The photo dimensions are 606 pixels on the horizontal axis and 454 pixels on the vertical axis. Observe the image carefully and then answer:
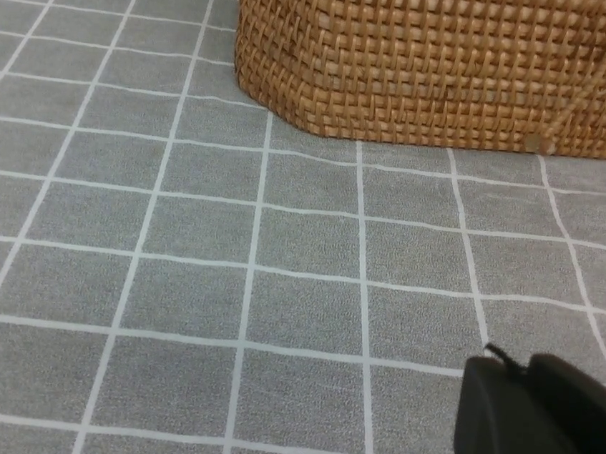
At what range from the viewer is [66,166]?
0.968 ft

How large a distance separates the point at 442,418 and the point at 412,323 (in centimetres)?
4.1

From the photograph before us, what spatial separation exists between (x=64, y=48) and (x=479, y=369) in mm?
325

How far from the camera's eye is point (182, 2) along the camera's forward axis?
41.2 cm

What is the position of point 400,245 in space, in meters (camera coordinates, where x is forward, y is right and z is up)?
(0.290, 0.043, -0.008)

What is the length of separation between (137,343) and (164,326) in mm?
12

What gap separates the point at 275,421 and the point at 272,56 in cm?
18.5

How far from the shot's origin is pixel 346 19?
0.291 m

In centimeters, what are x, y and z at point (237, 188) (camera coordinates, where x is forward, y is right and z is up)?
(30.0, -3.1, 1.8)

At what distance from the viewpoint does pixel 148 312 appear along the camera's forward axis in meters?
0.245

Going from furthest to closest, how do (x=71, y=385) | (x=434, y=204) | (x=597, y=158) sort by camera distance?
(x=597, y=158)
(x=434, y=204)
(x=71, y=385)

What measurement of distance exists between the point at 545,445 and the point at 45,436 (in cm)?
17.2

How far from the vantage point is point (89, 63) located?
35.3 centimetres

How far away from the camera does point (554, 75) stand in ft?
1.032

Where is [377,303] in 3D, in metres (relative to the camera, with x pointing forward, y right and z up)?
(0.266, 0.030, -0.031)

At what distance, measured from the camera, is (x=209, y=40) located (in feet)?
1.267

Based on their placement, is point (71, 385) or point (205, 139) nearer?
point (71, 385)

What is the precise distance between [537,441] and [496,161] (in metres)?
0.272

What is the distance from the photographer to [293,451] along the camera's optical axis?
0.709 ft

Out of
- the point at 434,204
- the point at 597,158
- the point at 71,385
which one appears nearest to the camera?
the point at 71,385

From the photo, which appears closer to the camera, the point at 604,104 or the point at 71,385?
the point at 71,385

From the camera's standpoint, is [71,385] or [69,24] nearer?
[71,385]

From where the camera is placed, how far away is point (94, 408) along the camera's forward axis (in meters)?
0.215
